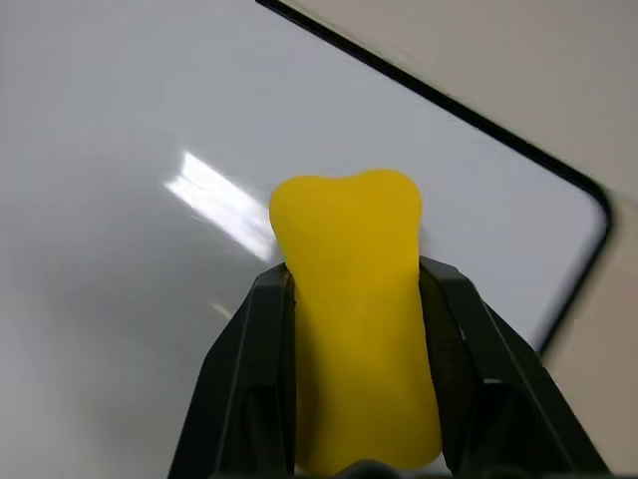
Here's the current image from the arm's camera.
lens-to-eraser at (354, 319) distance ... 0.086 metres
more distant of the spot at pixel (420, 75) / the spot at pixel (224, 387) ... The spot at pixel (420, 75)
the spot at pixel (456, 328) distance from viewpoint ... 0.069 metres
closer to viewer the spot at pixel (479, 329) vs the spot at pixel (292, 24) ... The spot at pixel (479, 329)
